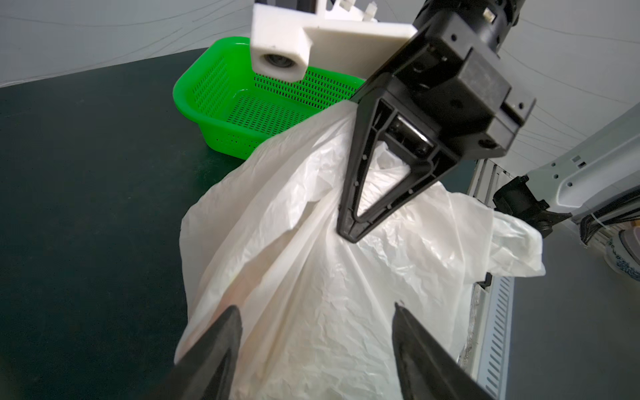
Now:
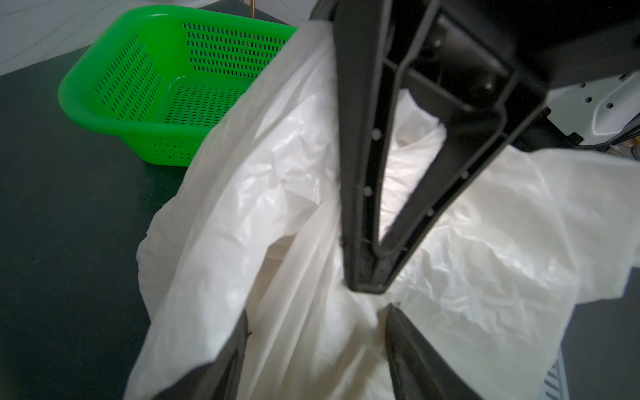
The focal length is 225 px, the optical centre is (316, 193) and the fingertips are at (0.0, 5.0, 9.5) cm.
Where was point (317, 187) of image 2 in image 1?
[334, 178]
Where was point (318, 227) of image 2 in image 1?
[330, 198]
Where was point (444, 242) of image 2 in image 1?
[396, 229]
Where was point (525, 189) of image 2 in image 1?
[441, 209]
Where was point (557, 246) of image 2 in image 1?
[455, 245]
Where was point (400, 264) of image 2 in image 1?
[367, 230]
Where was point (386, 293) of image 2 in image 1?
[355, 243]
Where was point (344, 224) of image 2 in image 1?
[342, 198]
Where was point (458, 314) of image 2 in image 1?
[401, 277]
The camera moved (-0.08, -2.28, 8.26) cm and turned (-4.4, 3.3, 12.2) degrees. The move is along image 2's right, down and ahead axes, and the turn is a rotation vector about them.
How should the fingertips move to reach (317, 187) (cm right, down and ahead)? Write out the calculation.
Match in image 1: (334, 178)
Lens distortion: small
With the camera's turn undone = (334, 178) rotated by (4.4, -3.3, -12.2) degrees = (316, 159)
Shift in y = 159 - 187 = -28 px
Pixels from centre = 159 - 193 = -34 px
Depth = (focal length * move down - pixels from centre * move ahead) / shift = (225 * (-2.28) - (-34) * 8.26) / (-28) = (-513 - (-280.84)) / (-28) = -232.16 / (-28) = 8.3 cm
Right of the camera = (x - centre x) * depth / focal length = (317 - 316) * 8.3 / 225 = 0.0 cm
Down from the camera = (y - centre y) * depth / focal length = (187 - 193) * 8.3 / 225 = -0.2 cm
Offset = (right, down, depth) - fingertips = (0.0, -0.2, 8.3) - (0.0, 5.0, 9.5) = (0.0, -5.2, -1.2) cm
Is that point where the fingertips would close? no
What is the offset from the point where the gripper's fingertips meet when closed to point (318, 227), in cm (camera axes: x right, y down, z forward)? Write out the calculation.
Match in image 1: (330, 198)
Lens distortion: small
With the camera's turn undone = (330, 198) rotated by (4.4, -3.3, -12.2) degrees = (316, 179)
Shift in y = 179 - 227 = -48 px
Pixels from centre = 179 - 193 = -14 px
Depth = (focal length * move down - pixels from centre * move ahead) / shift = (225 * (-2.28) - (-14) * 8.26) / (-48) = (-513 - (-115.64)) / (-48) = -397.36 / (-48) = 8.3 cm
Right of the camera = (x - centre x) * depth / focal length = (318 - 316) * 8.3 / 225 = 0.1 cm
Down from the camera = (y - centre y) * depth / focal length = (227 - 193) * 8.3 / 225 = 1.3 cm
Offset = (right, down, depth) - fingertips = (0.1, 1.3, 8.3) - (0.0, 5.0, 9.5) = (0.1, -3.7, -1.2) cm
Is that point where the fingertips would close? no
